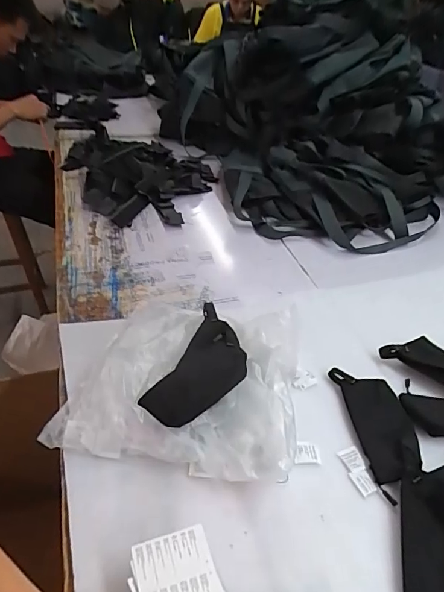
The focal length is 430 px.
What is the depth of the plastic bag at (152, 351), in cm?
75.3
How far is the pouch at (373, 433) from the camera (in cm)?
73.1
